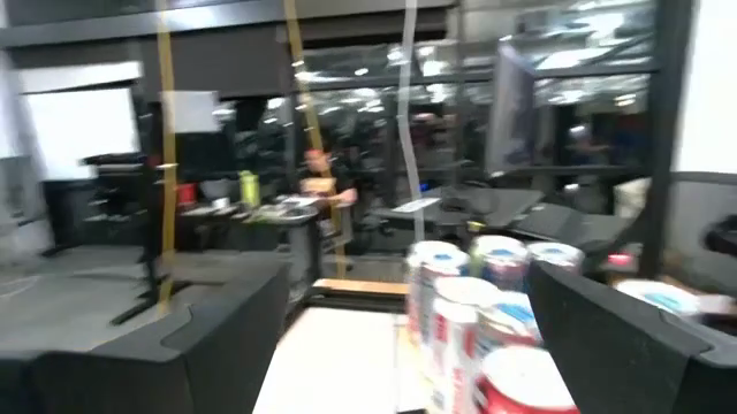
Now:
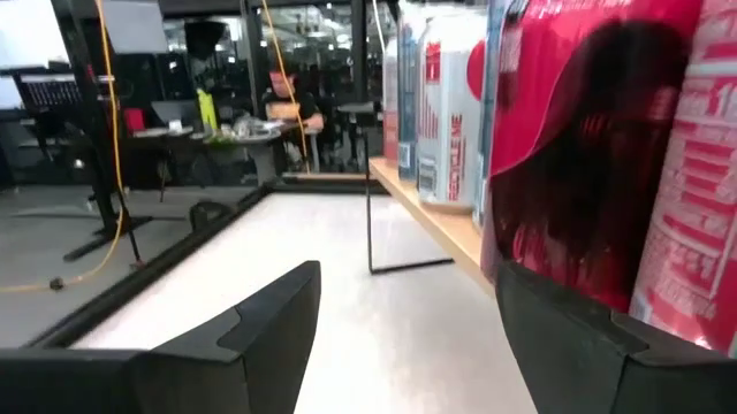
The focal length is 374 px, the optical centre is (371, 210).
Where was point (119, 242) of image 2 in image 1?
[160, 307]
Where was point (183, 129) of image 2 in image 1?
[227, 207]
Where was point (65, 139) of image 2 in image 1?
[125, 215]
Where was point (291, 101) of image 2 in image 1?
[326, 176]
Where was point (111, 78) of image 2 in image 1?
[169, 165]
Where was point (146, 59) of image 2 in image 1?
[199, 137]
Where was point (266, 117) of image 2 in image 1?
[301, 191]
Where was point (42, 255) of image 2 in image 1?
[92, 318]
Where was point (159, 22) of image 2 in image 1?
[213, 106]
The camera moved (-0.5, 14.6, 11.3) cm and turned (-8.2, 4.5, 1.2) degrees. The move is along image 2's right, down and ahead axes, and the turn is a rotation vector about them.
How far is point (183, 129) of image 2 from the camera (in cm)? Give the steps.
Same point in image 1: (227, 207)
Lens distortion: small
With the camera's turn undone = (227, 207) rotated by (8.2, -4.5, -1.2) degrees = (190, 155)
Shift in y = 155 - 129 = 26 px
Pixels from centre = 155 - 210 = -55 px
Depth = (focal length · move down - pixels from centre · move ahead) / shift = (374 · 14.6 - (-55) · 11.3) / 26 = (5460.4 - (-621.5)) / 26 = 6081.9 / 26 = 233.9 cm
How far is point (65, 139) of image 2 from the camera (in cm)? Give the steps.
Same point in image 1: (125, 215)
Lens distortion: small
With the camera's turn undone = (125, 215) rotated by (8.2, -4.5, -1.2) degrees = (78, 166)
Shift in y = 166 - 139 = 27 px
Pixels from centre = 166 - 210 = -44 px
Depth = (focal length · move down - pixels from centre · move ahead) / shift = (374 · 14.6 - (-44) · 11.3) / 27 = (5460.4 - (-497.2)) / 27 = 5957.6 / 27 = 220.7 cm
